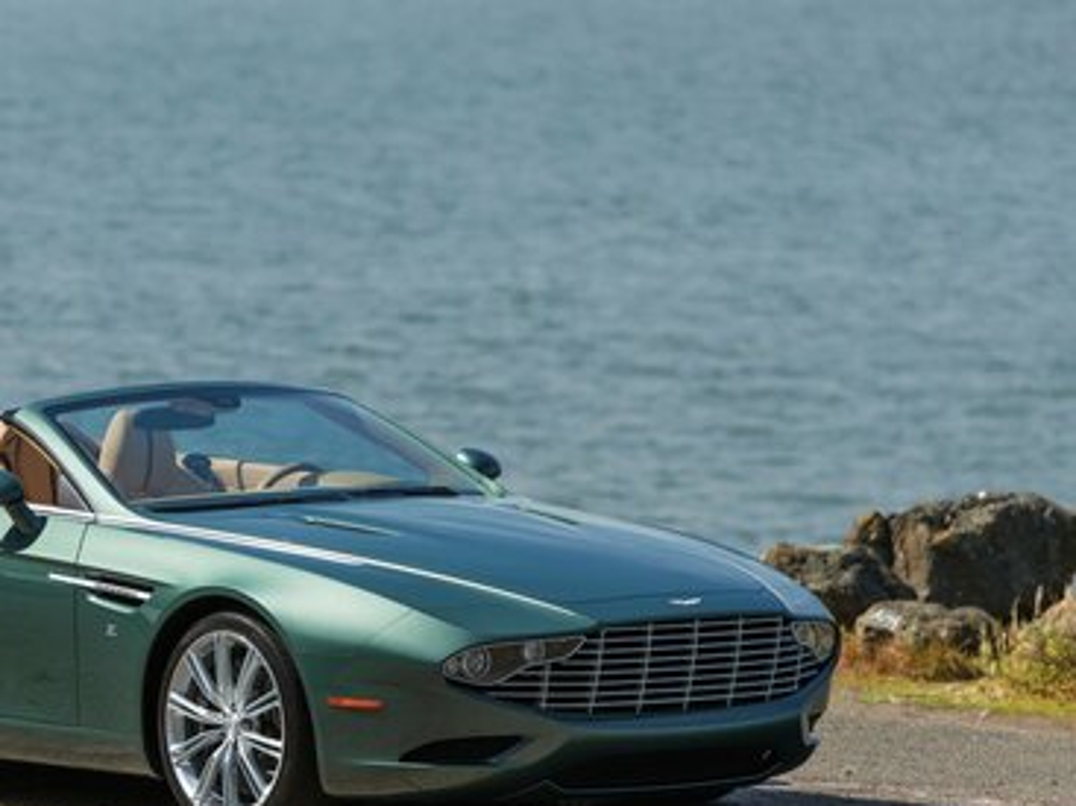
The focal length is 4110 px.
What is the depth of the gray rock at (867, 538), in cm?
2315.6
